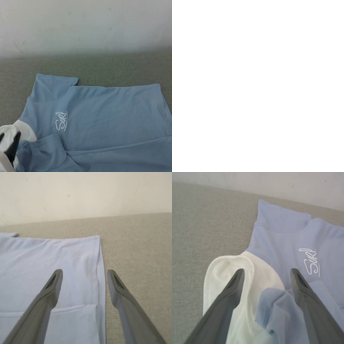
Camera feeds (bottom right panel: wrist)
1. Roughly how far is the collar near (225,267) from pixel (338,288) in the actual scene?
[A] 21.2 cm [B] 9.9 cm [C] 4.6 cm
[A] 21.2 cm
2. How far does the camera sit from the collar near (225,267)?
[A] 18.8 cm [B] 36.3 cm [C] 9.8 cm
[A] 18.8 cm
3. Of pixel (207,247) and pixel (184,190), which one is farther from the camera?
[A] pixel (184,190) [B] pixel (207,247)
[A] pixel (184,190)
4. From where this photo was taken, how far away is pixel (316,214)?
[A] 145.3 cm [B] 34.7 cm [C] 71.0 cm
[B] 34.7 cm
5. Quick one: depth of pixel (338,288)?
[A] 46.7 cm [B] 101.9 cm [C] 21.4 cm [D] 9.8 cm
[C] 21.4 cm
